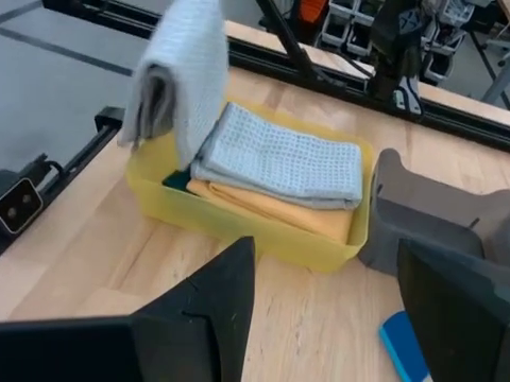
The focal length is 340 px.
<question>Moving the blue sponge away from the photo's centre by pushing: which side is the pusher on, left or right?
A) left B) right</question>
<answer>A</answer>
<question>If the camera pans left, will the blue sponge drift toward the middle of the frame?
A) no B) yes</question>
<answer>A</answer>
